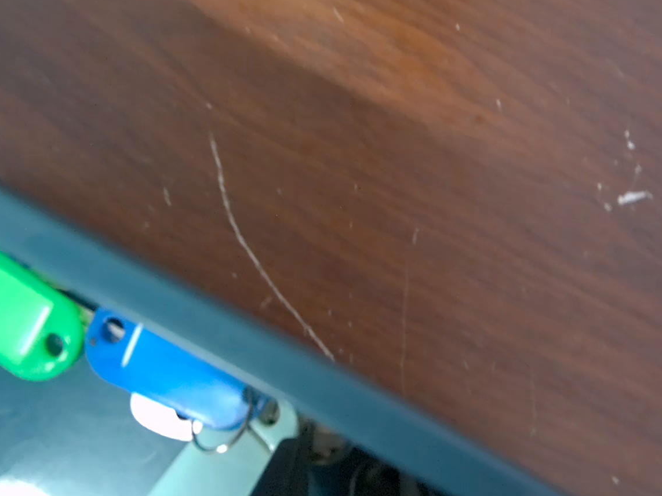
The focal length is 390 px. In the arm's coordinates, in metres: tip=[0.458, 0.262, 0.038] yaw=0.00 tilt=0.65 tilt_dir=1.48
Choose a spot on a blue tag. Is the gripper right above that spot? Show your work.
Blue tag: pixel (137, 361)
Spot straight below the gripper: (334, 443)
Offset right in the image ~ -0.053 m
Offset up in the image ~ 0.020 m
Image right, in the arm's axes = (cos(yaw), sin(yaw)) = (cos(0.00), sin(0.00)) = (1.000, 0.000)
Image up, in the arm's axes = (-sin(yaw), cos(yaw)) = (0.000, 1.000)
Move = offset right * image right + offset up * image up = -0.053 * (1.000, 0.000) + 0.020 * (0.000, 1.000) = (-0.053, 0.020) m
New position = tip + move = (0.458, 0.262) + (-0.053, 0.020) = (0.405, 0.282) m
Distance to move = sqrt((-0.053)**2 + 0.020**2) = 0.057 m
Lined up (within 0.02 m)? 0.057 >= 0.02, so no
